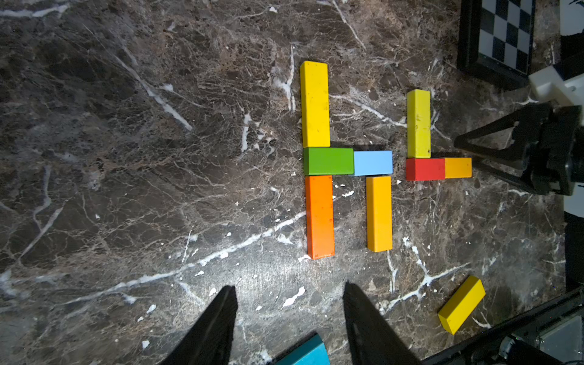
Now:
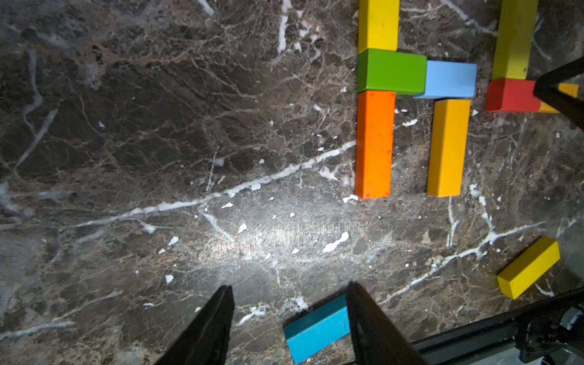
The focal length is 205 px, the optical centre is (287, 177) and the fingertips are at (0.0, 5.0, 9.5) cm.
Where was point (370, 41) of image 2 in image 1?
[309, 142]
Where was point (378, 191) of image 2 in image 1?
[325, 252]
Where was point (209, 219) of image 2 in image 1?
[184, 287]
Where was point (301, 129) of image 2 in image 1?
[261, 206]
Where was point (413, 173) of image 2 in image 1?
[355, 232]
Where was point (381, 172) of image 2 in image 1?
[325, 237]
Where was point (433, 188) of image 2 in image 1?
[371, 244]
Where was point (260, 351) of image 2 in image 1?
out of view
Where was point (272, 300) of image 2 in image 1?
[239, 356]
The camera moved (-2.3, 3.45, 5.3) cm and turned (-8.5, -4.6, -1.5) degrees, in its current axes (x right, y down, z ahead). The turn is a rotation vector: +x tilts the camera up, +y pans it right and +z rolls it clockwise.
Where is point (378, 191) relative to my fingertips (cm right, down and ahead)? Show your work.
Same point in image 1: (325, 252)
Lens distortion: small
With the camera's turn undone = (325, 252) rotated by (8.5, 4.6, 1.5) degrees = (339, 221)
Parallax in x = 339 − 378 = -39 px
Pixels from centre = 339 − 287 = 52 px
Depth = (focal length × move right − pixels from centre × move ahead) / parallax = (205 × (-2.3) − 52 × 5.3) / (-39) = (-471.5 − 275.6) / (-39) = -747.1 / (-39) = 19.2 cm
Right of the camera = (x − centre x) × depth / focal length = (378 − 287) × 19.2 / 205 = 8.5 cm
Down from the camera = (y − centre y) × depth / focal length = (191 − 177) × 19.2 / 205 = 1.3 cm
From the fingertips = (right, down, depth) − fingertips = (8.5, 1.3, 19.2) − (0.0, 5.0, 9.5) = (8.5, -3.7, 9.7) cm
Between the fingers? no
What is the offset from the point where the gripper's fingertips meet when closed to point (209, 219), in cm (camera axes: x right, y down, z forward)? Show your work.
Same point in image 1: (184, 287)
Lens distortion: small, but non-square pixels can throw off triangulation
Depth by eye ≈ 16.9 cm
Right of the camera ≈ -6.4 cm
Down from the camera ≈ 3.3 cm
From the fingertips = (right, down, depth) − fingertips = (-6.4, 3.3, 16.9) − (0.0, 5.0, 9.5) = (-6.4, -1.7, 7.4) cm
Between the fingers? no
